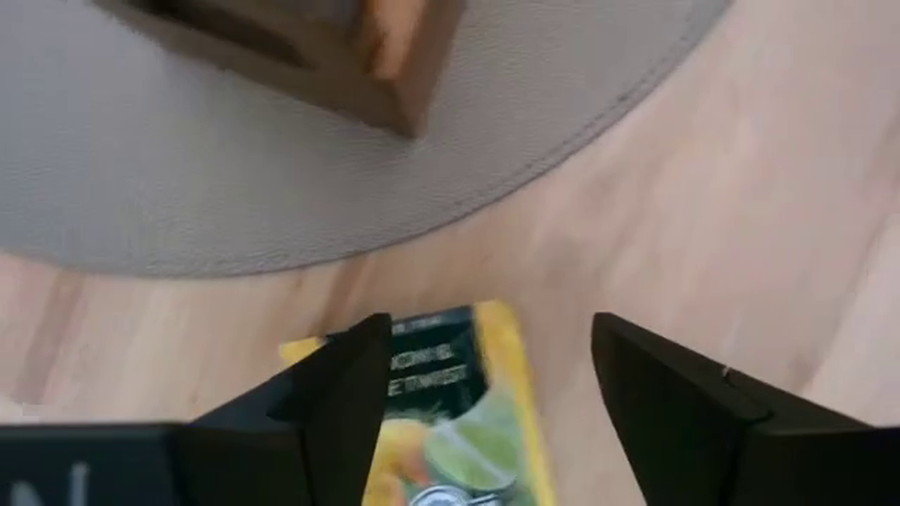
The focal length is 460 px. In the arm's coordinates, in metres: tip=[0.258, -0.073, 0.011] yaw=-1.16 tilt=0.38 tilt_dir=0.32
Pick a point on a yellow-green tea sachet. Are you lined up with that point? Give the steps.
Yellow-green tea sachet: at (438, 409)
Going straight down, the gripper lands at: (488, 327)
Offset right in the picture ≈ -0.013 m
Offset up in the picture ≈ -0.023 m
Picture right, in the arm's axes = (cos(yaw), sin(yaw)) = (cos(-1.16), sin(-1.16)) = (0.399, -0.917)
Picture up, in the arm's axes = (-sin(yaw), cos(yaw)) = (0.917, 0.399)
Move = offset right × picture right + offset up × picture up = -0.013 × (0.399, -0.917) + (-0.023) × (0.917, 0.399) = (-0.026, 0.003) m
New position = tip + move = (0.258, -0.073) + (-0.026, 0.003) = (0.232, -0.070) m
Length of the move = √((-0.026)² + 0.003²) = 0.026 m
Lined up (within 0.02 m)? 0.026 ≥ 0.02, so no
